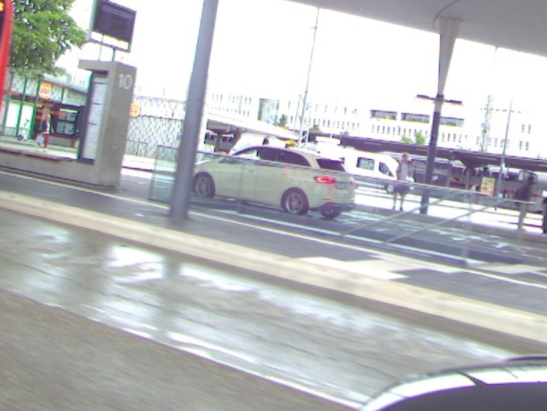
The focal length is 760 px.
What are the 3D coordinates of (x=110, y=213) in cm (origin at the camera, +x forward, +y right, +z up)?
(1099, -226, -10)

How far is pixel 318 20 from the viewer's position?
172 ft

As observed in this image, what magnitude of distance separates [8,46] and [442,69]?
58.3ft

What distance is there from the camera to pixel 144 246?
9764mm

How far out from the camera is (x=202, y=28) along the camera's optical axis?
37.9 feet

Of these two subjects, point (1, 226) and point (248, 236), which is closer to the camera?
point (1, 226)

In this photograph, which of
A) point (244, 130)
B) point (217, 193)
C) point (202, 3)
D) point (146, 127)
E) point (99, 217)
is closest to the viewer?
point (99, 217)

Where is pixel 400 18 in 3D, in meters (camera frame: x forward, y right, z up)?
(27.14, 4.70, 6.60)

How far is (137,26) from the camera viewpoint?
16.9 metres

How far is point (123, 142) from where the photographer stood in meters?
16.3

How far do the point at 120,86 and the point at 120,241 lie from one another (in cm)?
667

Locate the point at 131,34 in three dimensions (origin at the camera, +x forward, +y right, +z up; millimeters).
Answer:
(16741, -3071, 3593)

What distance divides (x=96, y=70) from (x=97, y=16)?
1.08 metres

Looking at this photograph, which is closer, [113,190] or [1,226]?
[1,226]

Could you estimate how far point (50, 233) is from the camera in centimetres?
1061

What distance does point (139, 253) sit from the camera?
9252 millimetres

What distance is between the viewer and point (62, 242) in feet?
30.3

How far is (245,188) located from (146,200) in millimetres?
3737

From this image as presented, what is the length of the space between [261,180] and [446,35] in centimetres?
1142

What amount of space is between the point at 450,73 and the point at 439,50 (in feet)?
2.88

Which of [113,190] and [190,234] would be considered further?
[113,190]

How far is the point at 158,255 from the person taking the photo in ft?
31.1

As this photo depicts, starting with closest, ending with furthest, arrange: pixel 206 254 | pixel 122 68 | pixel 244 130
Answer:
pixel 206 254 → pixel 122 68 → pixel 244 130
